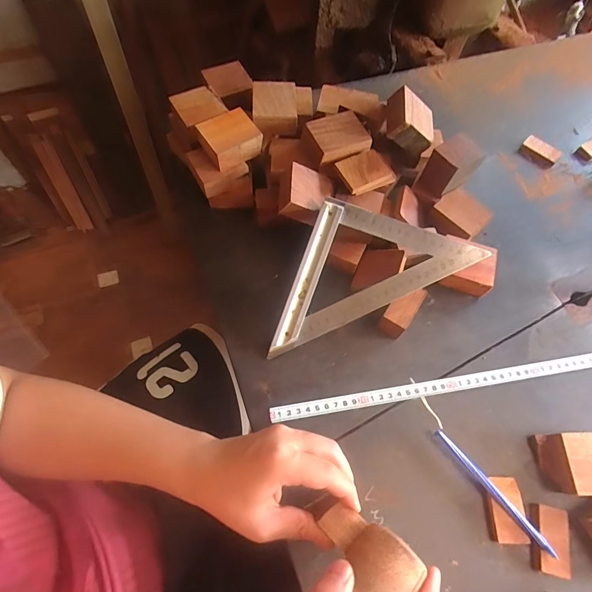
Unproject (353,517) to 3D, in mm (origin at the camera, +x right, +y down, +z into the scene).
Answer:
(46, 176, 292)

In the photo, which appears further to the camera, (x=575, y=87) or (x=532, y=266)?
(x=575, y=87)

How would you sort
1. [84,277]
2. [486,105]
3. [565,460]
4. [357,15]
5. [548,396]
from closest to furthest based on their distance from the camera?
[565,460] < [548,396] < [486,105] < [357,15] < [84,277]

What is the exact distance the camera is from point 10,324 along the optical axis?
123.7 cm

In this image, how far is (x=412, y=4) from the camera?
0.701 meters

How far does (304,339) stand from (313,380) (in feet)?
0.146

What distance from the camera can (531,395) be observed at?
401mm

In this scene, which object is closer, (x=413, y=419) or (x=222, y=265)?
(x=413, y=419)

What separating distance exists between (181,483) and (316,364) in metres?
0.176

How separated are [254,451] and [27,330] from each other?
128.3 cm

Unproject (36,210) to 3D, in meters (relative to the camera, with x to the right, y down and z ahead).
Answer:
(-1.029, -0.338, 1.450)

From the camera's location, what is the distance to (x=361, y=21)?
0.739 meters

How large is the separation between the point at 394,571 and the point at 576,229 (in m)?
0.490

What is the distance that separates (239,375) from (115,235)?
1258 mm

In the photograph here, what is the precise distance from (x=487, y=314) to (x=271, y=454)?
315 mm

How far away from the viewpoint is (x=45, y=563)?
31.7 centimetres

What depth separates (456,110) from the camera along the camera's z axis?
59.3 centimetres

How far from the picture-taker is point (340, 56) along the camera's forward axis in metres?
0.782

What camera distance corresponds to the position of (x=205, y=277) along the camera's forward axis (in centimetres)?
141.4

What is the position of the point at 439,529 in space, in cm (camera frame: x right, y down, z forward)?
(13.4, 21.8, 34.1)

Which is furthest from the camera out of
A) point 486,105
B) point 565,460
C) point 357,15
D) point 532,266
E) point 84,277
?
point 84,277

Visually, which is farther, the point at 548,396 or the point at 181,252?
the point at 181,252

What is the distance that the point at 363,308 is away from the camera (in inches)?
15.77
